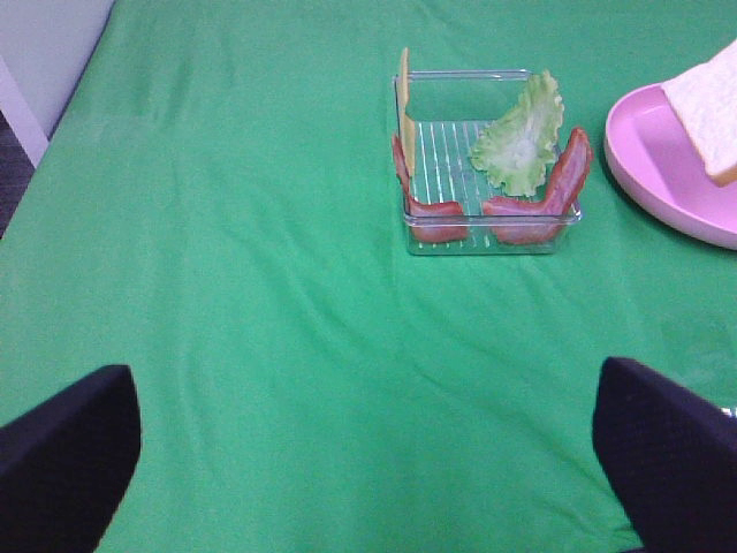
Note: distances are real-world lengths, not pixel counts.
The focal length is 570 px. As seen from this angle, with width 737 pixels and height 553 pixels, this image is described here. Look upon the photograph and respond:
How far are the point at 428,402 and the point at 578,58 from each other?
457 mm

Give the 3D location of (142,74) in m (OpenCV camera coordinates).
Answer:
(-0.242, -0.191, 0.619)

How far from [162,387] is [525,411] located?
9.57 inches

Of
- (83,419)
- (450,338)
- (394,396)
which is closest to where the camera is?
(83,419)

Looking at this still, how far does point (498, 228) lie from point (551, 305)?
0.071 metres

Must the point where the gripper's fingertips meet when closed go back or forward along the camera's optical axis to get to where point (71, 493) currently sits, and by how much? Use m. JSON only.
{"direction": "back", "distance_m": 0.025}

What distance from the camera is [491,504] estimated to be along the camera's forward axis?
34.1 centimetres

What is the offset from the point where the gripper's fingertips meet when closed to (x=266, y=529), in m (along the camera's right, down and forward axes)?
(-0.058, 0.129, 0.211)

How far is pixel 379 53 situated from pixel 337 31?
0.066 m

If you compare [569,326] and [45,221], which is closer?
[569,326]

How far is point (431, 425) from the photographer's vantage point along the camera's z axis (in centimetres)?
37.1

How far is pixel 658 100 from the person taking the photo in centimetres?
56.4

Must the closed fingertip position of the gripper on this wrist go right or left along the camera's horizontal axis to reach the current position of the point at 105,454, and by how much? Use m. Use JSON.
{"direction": "left", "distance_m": 0.048}

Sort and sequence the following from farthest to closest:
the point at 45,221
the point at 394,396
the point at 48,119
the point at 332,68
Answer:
the point at 332,68
the point at 48,119
the point at 45,221
the point at 394,396

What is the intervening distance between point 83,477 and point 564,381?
35.0cm

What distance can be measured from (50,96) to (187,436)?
385 mm

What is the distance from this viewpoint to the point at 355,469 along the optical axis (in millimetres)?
353

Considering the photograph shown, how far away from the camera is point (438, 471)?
0.352 metres

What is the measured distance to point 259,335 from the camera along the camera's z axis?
41.2cm

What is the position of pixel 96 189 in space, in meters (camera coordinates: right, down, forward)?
(-0.239, -0.055, 0.506)

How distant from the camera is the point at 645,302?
43.4cm

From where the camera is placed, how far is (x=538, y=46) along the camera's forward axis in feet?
2.163

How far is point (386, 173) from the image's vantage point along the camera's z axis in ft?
1.714

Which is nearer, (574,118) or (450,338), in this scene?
(450,338)

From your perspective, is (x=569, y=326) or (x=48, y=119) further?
(x=48, y=119)

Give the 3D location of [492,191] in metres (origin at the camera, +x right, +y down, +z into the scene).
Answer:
(0.112, -0.053, 0.508)

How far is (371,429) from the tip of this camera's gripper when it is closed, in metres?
0.262
